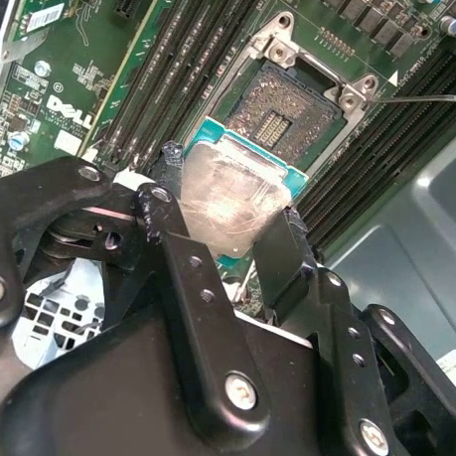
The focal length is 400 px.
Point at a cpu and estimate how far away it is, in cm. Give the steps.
Position in the image: (227, 190)
Edge pixels: (182, 167), (269, 220)
Span in pixels = √((269 − 182)² + (220 − 167)²) = 102 px
Actual span ≈ 3.9 cm
Distance from the camera = focal length × actual span ÷ span in pixels = 400 × 3.9 ÷ 102 = 15.3 cm
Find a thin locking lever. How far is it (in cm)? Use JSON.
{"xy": [445, 96], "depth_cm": 19.7}
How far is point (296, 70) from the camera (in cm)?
20.0
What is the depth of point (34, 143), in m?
0.228
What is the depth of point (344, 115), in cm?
21.3
